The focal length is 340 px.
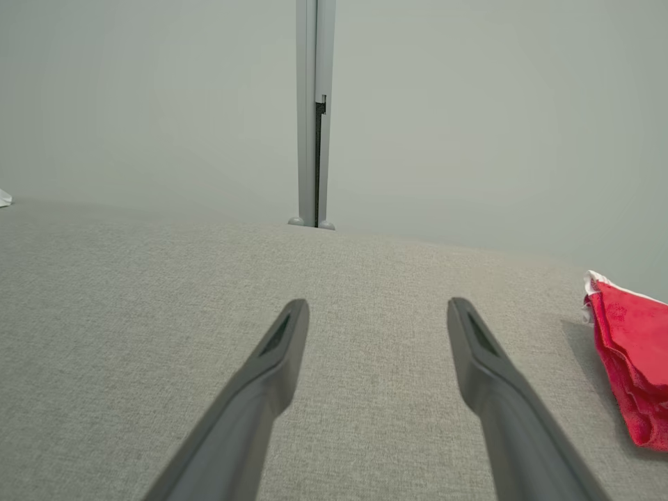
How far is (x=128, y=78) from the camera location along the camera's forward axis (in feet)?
2.444

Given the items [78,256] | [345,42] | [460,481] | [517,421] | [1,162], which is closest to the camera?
[517,421]

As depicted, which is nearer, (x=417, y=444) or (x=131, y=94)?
(x=417, y=444)

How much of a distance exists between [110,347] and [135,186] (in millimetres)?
712

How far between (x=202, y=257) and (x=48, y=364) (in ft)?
0.508

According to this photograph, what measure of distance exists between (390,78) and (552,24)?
11.66 inches

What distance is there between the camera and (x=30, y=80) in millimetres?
777

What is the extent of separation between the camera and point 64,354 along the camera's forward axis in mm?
233

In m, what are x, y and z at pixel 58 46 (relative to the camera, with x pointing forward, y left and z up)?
(0.739, 0.540, 0.401)

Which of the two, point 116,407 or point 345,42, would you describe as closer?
point 116,407

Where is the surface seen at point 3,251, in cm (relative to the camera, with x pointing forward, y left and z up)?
(35.1, 31.6, -0.1)

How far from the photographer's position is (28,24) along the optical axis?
0.728 m

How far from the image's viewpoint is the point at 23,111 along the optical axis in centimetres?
81.1

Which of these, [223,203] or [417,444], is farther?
[223,203]

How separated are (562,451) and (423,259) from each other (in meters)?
0.353

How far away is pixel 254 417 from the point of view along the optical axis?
6.7 centimetres

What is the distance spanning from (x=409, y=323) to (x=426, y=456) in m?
0.114

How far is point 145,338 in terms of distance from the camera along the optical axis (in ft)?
0.813

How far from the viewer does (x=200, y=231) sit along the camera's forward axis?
42.3cm

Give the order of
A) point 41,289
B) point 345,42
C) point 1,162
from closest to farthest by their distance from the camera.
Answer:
point 41,289, point 345,42, point 1,162

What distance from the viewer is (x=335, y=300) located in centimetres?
30.3

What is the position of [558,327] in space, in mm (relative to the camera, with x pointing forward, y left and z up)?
(293, -208, -71)

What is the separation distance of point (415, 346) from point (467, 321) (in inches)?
6.88
